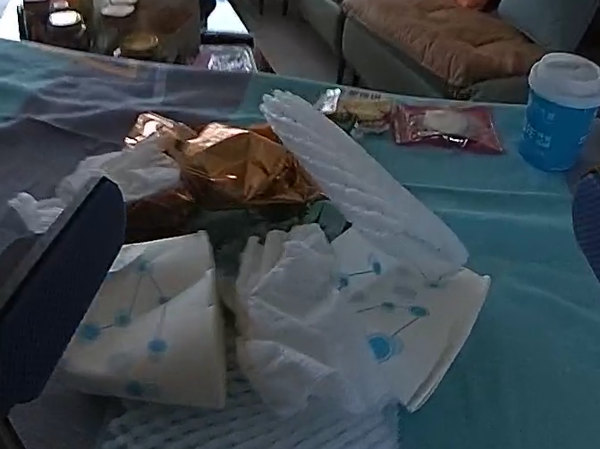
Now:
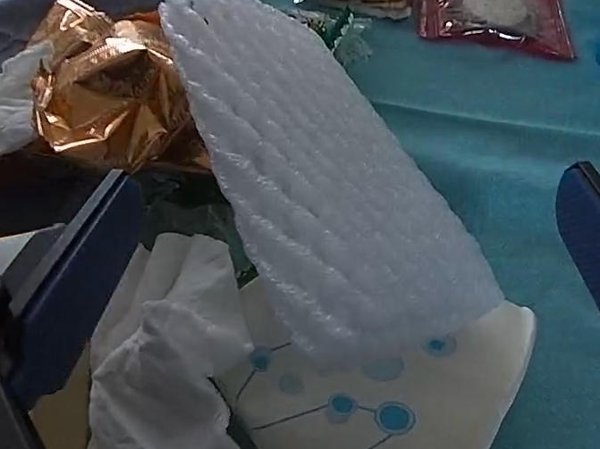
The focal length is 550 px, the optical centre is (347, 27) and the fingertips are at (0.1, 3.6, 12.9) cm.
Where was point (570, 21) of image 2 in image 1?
[499, 129]
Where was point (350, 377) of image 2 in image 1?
[390, 293]
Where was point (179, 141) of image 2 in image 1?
[273, 184]
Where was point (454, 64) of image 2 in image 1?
[419, 158]
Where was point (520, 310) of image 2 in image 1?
[480, 275]
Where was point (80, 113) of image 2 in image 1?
[210, 167]
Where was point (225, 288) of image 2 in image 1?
[324, 243]
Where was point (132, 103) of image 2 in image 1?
[242, 162]
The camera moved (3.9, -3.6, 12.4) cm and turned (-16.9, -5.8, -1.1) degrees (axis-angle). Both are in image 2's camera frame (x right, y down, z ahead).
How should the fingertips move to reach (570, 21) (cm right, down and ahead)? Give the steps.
Same point in image 1: (499, 129)
Lens distortion: too large to triangulate
Depth ≈ 28.7 cm
Right of the camera ≈ 12.3 cm
Down from the camera ≈ -0.3 cm
From the fingertips = (right, down, depth) − fingertips = (12.3, -0.3, 28.7) − (0.1, 3.6, 12.9) = (12.2, -3.9, 15.8) cm
Between the fingers? no
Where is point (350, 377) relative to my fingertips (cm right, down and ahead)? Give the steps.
Same point in image 1: (390, 293)
Lens distortion: significant, but it mostly cancels in the depth
With the camera's turn undone = (390, 293) rotated by (16.9, 5.8, 1.1) degrees = (437, 116)
Parallax in y = 116 − 377 = -261 px
Pixels from centre = 116 − 27 = 89 px
Depth = (focal length × move down − pixels from centre × move ahead) ÷ parallax = (550 × (-3.6) − 89 × 12.4) ÷ (-261) = (-1980 − 1103.6) ÷ (-261) = -3083.6 ÷ (-261) = 11.8 cm
Right of the camera ≈ 0.1 cm
Down from the camera ≈ 8.8 cm
From the fingertips = (right, down, depth) − fingertips = (0.1, 8.8, 11.8) − (0.1, 3.6, 12.9) = (0.0, 5.2, -1.1) cm
Between the fingers? no
